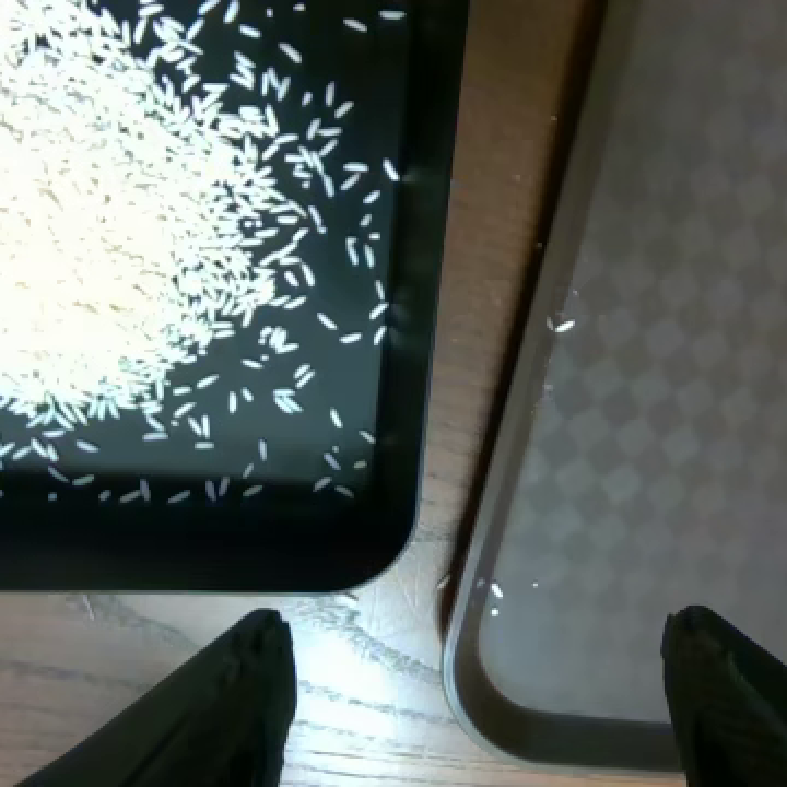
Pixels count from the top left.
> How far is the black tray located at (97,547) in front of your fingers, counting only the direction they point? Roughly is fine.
Still 4 in.
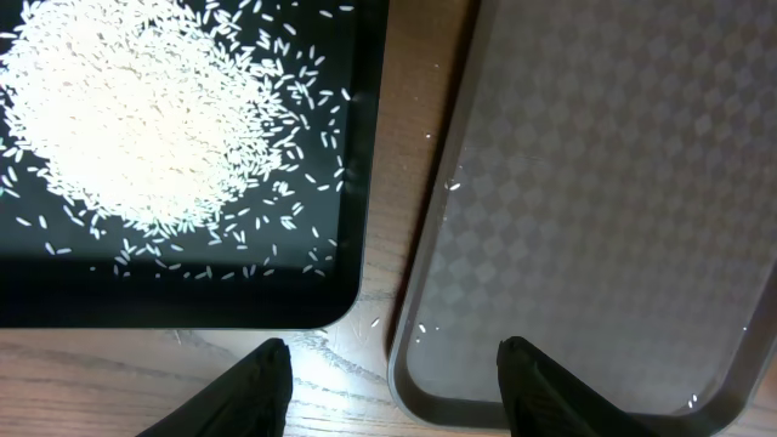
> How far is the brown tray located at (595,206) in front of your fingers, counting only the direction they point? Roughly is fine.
Still 6 in.
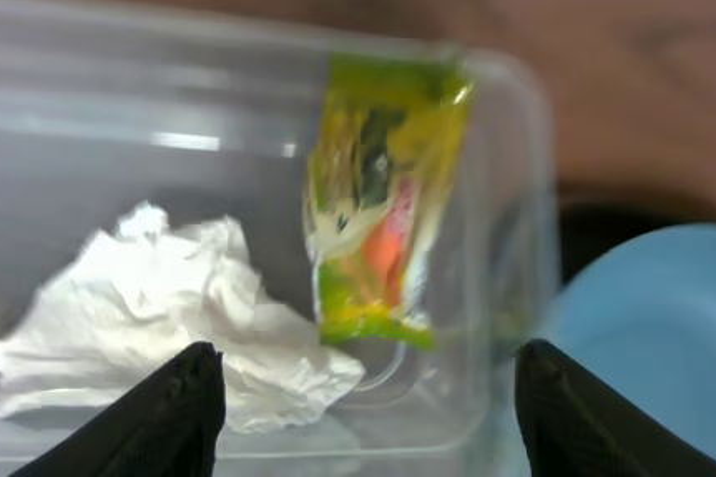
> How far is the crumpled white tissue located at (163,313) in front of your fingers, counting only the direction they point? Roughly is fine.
Still 4 in.
